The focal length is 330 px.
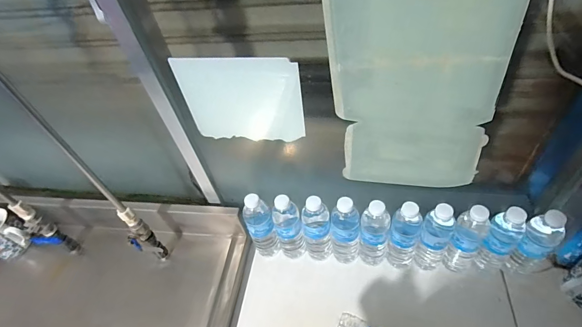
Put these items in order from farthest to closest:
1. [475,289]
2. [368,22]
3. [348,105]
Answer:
[475,289] → [348,105] → [368,22]

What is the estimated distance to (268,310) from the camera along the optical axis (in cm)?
72.0

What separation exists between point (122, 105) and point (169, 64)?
1.430 feet

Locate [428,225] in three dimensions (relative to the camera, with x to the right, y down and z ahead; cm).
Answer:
(27.3, 12.3, 64.2)

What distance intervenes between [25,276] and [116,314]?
28.6 cm

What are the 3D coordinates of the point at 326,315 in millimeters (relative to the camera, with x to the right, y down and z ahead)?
(77, 325, 696)

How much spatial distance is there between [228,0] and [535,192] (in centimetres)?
84.4

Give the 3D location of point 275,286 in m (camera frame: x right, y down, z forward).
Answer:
(-0.034, 0.283, 0.756)

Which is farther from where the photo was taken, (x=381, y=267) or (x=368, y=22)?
(x=381, y=267)

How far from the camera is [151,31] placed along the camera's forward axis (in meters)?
0.51

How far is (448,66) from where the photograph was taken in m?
0.44

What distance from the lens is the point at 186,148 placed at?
64.8cm

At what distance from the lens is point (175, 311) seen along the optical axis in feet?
2.35

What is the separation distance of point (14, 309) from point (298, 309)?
25.78 inches

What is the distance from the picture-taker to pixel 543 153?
771mm

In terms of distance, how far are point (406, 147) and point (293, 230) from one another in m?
0.29

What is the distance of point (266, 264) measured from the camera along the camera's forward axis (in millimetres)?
790

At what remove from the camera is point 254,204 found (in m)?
0.68

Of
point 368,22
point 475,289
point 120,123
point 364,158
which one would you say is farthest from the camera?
point 120,123

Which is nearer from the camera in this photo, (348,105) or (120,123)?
(348,105)

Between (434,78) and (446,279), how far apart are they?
0.47 metres

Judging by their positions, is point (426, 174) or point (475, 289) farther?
point (475, 289)

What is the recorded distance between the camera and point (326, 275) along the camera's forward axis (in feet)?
2.50
